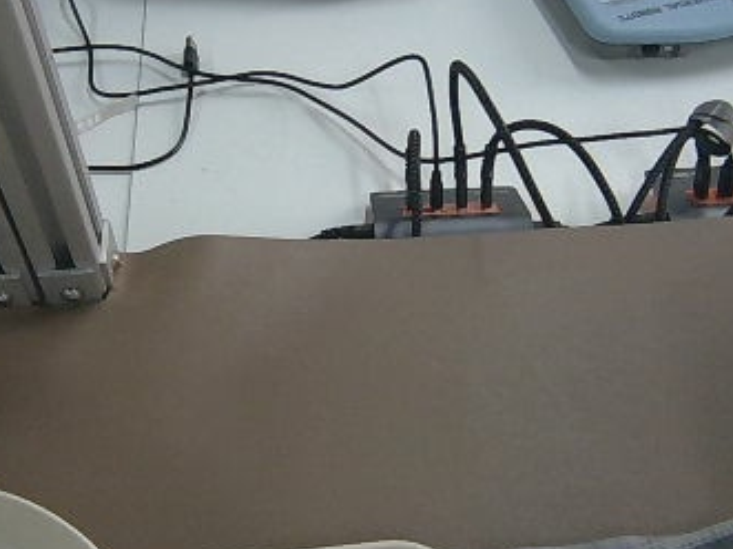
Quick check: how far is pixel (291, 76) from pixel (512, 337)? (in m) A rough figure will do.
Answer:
0.33 meters.
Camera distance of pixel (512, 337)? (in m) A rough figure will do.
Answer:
0.47 meters.
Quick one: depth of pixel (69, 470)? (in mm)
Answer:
426 millimeters.
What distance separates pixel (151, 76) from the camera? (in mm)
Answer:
723 millimeters.
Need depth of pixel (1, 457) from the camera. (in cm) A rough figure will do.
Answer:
43 centimeters.
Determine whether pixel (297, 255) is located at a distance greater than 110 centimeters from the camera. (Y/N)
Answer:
N.
